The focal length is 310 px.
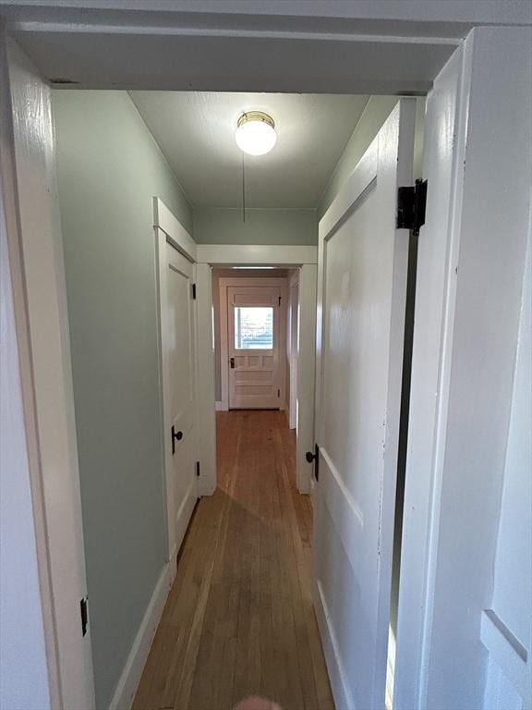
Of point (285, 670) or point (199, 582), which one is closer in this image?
point (285, 670)

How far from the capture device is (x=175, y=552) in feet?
6.01

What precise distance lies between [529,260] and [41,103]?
2.85 ft

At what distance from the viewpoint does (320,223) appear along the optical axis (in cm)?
137

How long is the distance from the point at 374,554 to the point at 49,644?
2.27 feet

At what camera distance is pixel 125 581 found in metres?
1.20

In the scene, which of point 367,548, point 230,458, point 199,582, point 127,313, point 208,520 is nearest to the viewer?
point 367,548

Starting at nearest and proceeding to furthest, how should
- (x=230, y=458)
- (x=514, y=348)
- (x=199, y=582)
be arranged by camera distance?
1. (x=514, y=348)
2. (x=199, y=582)
3. (x=230, y=458)

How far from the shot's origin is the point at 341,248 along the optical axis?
1093 millimetres

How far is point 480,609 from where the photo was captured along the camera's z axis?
0.56 meters

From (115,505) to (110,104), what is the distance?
1.43 meters

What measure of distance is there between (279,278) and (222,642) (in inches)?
171

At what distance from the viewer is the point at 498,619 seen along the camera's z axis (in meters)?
0.54

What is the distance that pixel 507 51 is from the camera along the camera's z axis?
0.47 metres

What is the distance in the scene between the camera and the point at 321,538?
140 centimetres

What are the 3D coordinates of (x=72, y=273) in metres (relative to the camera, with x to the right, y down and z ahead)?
(-0.54, -0.23, 0.87)

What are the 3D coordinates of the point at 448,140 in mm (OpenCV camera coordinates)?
(305, -358, 520)

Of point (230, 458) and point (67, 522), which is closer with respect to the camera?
point (67, 522)

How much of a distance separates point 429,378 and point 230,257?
2081 mm

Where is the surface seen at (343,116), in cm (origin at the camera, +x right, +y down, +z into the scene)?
(33, -103, 134)

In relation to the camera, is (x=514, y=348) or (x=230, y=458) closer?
(x=514, y=348)

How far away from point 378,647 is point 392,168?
1.15 m

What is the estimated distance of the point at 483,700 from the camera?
0.57 m
